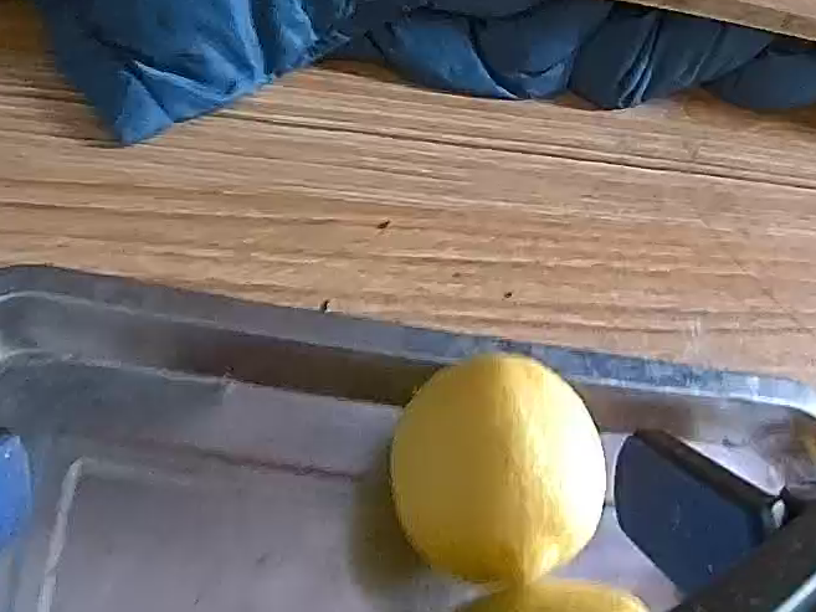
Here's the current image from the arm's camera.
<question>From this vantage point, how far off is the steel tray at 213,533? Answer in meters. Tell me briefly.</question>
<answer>The depth of the steel tray at 213,533 is 0.228 meters.</answer>
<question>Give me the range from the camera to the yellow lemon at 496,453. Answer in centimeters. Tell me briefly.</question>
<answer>The camera sees the yellow lemon at 496,453 at a depth of 20.3 centimeters.</answer>
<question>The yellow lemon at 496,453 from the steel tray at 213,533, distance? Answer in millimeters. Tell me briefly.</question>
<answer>Between the yellow lemon at 496,453 and the steel tray at 213,533, the distance is 78 millimeters.</answer>
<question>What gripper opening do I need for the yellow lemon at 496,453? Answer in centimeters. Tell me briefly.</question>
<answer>Side to side, the width of the yellow lemon at 496,453 is about 5.1 centimeters.</answer>
